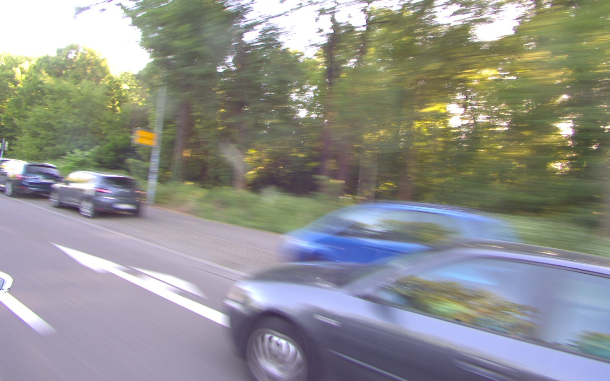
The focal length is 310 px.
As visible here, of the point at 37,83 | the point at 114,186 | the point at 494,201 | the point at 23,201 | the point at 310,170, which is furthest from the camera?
the point at 37,83

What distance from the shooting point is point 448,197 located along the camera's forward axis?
12.1 metres

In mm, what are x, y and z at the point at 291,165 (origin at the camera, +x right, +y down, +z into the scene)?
(-1096, -2328, 22695)

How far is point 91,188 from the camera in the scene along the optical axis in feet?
32.6

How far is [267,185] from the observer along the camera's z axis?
2580 cm

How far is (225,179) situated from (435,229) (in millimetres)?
25610

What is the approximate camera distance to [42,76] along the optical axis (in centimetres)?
3115

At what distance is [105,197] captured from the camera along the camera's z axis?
32.5ft

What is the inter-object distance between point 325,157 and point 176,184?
853 cm

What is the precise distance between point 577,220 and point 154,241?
1252cm

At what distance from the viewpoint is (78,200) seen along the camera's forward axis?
10374mm

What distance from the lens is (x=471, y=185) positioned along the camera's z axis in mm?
11690

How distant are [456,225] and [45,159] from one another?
2916 cm

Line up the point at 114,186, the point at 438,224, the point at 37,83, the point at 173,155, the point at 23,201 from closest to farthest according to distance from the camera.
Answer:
the point at 438,224 < the point at 114,186 < the point at 23,201 < the point at 173,155 < the point at 37,83

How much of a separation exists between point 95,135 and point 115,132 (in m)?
3.61

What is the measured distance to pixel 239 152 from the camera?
48.7ft

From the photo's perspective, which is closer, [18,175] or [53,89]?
[18,175]

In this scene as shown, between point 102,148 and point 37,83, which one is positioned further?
point 37,83

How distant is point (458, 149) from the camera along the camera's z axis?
12584mm

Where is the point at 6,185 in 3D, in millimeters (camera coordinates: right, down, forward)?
(-12460, -551, 13037)

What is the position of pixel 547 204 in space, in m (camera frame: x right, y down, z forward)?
(7.82, 0.17, 10.17)

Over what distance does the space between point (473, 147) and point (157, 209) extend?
45.0ft

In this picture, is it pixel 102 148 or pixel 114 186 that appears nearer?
pixel 114 186
